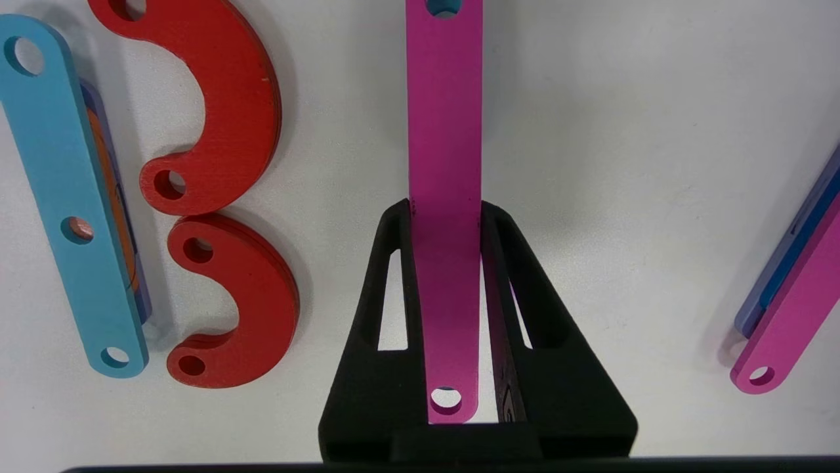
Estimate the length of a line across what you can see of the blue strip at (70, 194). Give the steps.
Actual size ≈ 2.2 cm
Opposite edges: (37, 203), (105, 185)
Size in the image = √((105 − 37)² + (203 − 185)²) = 70 px
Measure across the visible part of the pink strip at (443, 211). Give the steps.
Actual size ≈ 1.9 cm
Opposite edges: (410, 211), (481, 211)
Size in the image = 481 − 410 = 71 px
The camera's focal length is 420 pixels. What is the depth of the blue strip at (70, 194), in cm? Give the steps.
Distance from the camera = focal length × actual size / size in the image = 420 × 2.2 / 70 = 13.2 cm
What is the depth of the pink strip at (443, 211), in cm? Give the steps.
Distance from the camera = focal length × actual size / size in the image = 420 × 1.9 / 71 = 11.2 cm
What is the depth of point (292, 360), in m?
0.169
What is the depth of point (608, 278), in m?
0.157
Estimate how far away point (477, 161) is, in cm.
11.1
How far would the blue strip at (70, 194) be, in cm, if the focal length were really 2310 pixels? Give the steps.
Distance from the camera = focal length × actual size / size in the image = 2310 × 2.2 / 70 = 72.6 cm
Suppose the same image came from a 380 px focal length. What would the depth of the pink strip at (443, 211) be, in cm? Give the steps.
Distance from the camera = focal length × actual size / size in the image = 380 × 1.9 / 71 = 10.2 cm
